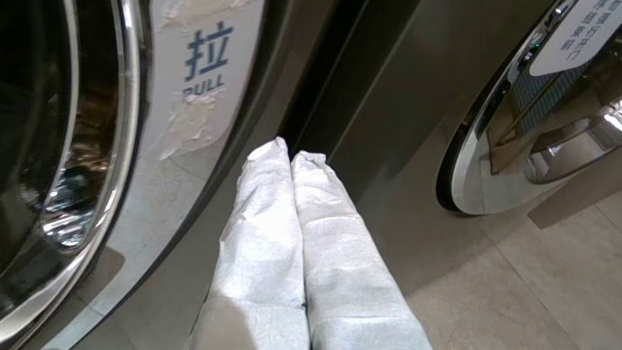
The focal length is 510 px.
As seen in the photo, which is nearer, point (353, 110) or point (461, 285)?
point (353, 110)

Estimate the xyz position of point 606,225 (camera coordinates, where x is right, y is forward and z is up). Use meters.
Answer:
(0.654, 1.225, -0.113)

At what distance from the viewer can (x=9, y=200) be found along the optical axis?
0.191 metres

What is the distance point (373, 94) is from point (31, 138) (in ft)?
0.652

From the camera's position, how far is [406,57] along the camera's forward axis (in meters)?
0.297

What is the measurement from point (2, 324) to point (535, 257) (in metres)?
1.028

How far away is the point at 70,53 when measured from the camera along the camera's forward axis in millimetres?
158

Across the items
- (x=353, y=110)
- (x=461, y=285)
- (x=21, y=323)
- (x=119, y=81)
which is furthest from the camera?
(x=461, y=285)

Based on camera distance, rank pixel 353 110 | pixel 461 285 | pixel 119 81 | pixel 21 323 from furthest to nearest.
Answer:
pixel 461 285
pixel 353 110
pixel 21 323
pixel 119 81

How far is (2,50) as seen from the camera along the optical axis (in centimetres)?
14.6

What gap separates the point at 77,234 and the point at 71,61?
8.5cm

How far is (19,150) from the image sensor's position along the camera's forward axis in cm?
17.8

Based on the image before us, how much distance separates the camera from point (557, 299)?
3.324 ft

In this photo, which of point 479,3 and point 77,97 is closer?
point 77,97

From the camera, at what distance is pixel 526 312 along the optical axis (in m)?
0.964

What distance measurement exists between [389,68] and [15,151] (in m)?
0.204

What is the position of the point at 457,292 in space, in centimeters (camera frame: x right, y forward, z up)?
(25.5, 93.7, -20.9)

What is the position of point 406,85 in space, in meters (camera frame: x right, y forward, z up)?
(0.056, 0.317, 0.054)

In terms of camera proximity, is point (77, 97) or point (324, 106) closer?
point (77, 97)

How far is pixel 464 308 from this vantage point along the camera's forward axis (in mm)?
920

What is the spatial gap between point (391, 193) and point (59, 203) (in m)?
0.281

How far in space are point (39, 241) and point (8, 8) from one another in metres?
0.114

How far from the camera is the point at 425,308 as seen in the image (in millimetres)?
888
